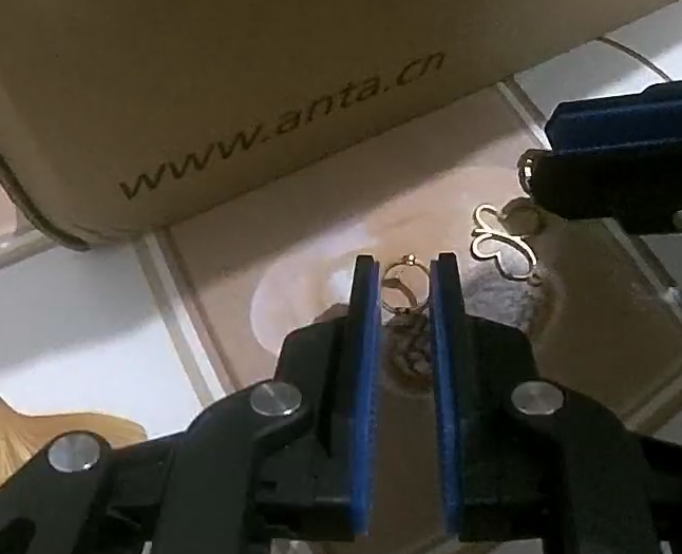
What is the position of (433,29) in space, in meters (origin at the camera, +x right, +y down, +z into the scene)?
(0.019, -0.050, 0.124)

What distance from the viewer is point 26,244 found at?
0.453 feet

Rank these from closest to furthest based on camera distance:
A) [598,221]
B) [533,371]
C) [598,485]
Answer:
[598,485] < [533,371] < [598,221]

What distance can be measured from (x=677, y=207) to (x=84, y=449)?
0.351ft

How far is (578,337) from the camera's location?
135 millimetres

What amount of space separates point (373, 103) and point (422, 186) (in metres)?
0.02

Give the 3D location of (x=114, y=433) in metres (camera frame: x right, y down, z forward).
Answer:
(-0.045, 0.033, 0.123)

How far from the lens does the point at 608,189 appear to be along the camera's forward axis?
4.87 inches

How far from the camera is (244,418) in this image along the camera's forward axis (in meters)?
0.08

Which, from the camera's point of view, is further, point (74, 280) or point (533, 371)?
point (74, 280)

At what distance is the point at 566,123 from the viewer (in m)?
0.14

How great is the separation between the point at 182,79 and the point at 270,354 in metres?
0.06

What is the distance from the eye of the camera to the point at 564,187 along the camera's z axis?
5.23 inches

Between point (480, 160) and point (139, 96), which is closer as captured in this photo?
point (139, 96)

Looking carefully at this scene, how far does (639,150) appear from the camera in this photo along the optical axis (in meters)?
0.12

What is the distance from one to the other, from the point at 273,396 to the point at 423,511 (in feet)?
0.17

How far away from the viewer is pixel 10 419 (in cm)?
12.2

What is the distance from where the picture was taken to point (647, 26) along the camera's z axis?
174 mm

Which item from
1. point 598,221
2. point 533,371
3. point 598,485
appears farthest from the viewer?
point 598,221

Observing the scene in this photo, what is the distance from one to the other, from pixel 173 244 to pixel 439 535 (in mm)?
82

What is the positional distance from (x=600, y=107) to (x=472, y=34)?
3.4 cm

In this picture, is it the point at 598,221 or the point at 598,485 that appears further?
the point at 598,221

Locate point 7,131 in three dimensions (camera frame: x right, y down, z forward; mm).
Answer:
(-54, -20, 92)
